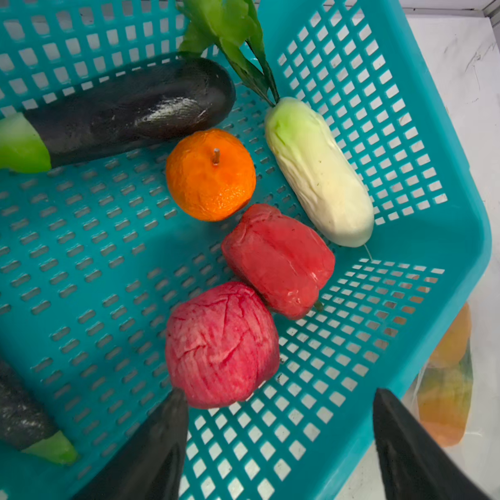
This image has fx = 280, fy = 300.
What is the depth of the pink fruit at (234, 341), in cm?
15.5
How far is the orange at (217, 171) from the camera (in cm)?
17.9
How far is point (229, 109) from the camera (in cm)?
20.6
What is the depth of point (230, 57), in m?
0.181
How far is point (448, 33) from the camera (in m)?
0.418
